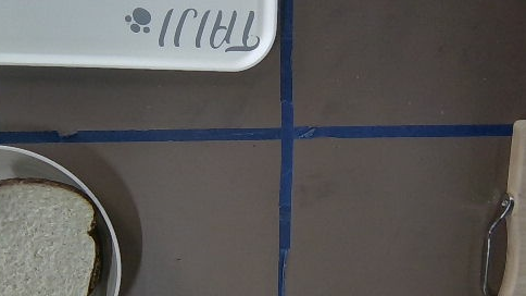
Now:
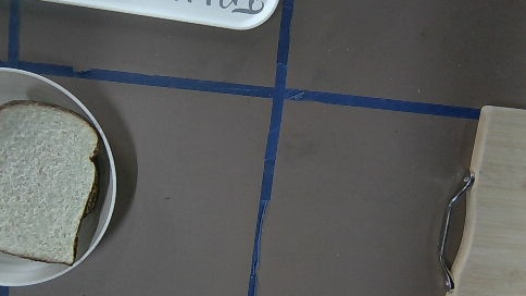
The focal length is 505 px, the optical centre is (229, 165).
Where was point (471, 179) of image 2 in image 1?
[510, 202]
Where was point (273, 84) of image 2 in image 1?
[279, 124]
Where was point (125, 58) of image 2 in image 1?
[113, 115]
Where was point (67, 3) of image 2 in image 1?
[43, 64]
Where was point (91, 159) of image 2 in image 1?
[89, 233]
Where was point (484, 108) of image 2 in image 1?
[516, 123]
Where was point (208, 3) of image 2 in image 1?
[197, 45]
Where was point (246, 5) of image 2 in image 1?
[240, 43]
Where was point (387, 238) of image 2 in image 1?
[423, 276]
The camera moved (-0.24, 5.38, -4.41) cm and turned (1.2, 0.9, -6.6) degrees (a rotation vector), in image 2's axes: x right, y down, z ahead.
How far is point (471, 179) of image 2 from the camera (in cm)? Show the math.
Match in image 1: (510, 202)
Lens distortion: small
With the camera's turn undone = (510, 202) rotated by (-1.2, -0.9, 6.6) degrees = (494, 244)
Shift in y = 244 − 179 = 65 px
Pixels from centre = 244 − 165 = 79 px
Depth = (focal length × move down − pixels from centre × move ahead) / shift = (505 × 5.38 − 79 × (-4.41)) / 65 = (2716.9 − (-348.39)) / 65 = 3065.29 / 65 = 47.2 cm
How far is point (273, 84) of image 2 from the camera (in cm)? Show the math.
Match in image 1: (279, 124)
Lens distortion: small
With the camera's turn undone = (279, 124) rotated by (-1.2, -0.9, 6.6) degrees = (275, 140)
Shift in y = 140 − 84 = 56 px
Pixels from centre = 140 − 165 = -25 px
Depth = (focal length × move down − pixels from centre × move ahead) / shift = (505 × 5.38 − (-25) × (-4.41)) / 56 = (2716.9 − 110.25) / 56 = 2606.65 / 56 = 46.5 cm
